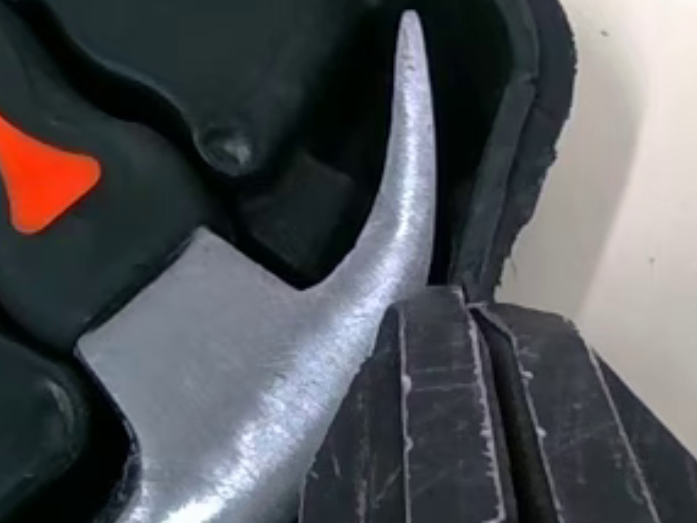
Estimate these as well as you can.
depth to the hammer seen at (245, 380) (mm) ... 123
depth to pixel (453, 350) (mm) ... 91
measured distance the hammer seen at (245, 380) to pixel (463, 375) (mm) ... 47
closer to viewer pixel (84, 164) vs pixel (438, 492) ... pixel (438, 492)
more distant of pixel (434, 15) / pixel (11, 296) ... pixel (434, 15)
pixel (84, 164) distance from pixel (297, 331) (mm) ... 38
